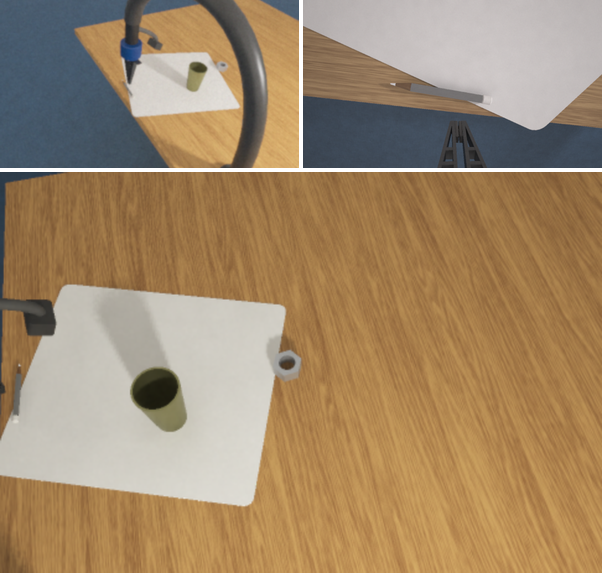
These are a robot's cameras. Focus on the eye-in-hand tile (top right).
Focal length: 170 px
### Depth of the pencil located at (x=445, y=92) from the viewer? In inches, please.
6.4

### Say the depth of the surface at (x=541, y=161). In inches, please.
46.7

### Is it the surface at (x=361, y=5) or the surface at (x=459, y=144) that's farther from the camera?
surface at (x=459, y=144)

